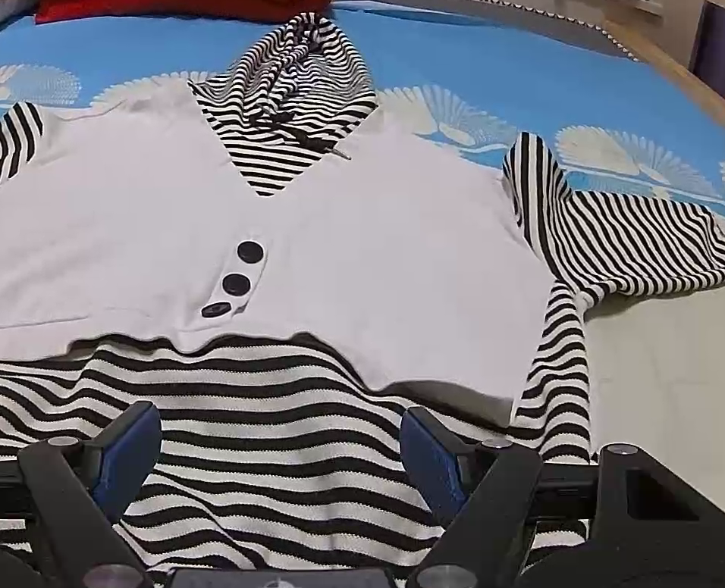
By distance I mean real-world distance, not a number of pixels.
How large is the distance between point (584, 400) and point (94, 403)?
284 millimetres

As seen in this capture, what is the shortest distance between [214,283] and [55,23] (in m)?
0.827

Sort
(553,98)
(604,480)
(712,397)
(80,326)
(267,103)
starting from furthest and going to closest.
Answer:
(553,98) > (267,103) > (712,397) > (80,326) > (604,480)

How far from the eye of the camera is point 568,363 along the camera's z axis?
0.346m

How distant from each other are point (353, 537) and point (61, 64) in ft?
2.552

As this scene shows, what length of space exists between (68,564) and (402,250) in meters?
0.420

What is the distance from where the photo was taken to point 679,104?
3.225 ft

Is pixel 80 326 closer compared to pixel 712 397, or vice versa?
pixel 80 326

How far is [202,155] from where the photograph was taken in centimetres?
54.0

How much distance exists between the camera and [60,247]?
0.397 metres

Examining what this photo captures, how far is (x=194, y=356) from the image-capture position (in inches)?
12.80

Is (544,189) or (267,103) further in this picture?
(267,103)

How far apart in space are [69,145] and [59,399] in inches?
13.29

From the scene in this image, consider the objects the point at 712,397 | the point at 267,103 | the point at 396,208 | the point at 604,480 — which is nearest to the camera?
the point at 604,480

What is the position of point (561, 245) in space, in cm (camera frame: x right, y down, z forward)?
(18.2, -4.3, 49.2)

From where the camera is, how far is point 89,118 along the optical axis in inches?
22.68

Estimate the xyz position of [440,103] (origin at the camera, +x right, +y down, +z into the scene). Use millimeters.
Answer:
(111, -259, 743)

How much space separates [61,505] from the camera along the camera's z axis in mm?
66

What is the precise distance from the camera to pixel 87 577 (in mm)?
53

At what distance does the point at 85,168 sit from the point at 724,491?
2.002 feet

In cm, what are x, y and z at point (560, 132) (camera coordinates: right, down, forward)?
(28.5, -22.3, 74.6)

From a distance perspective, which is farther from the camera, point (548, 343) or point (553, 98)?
point (553, 98)

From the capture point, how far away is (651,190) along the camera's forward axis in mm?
663
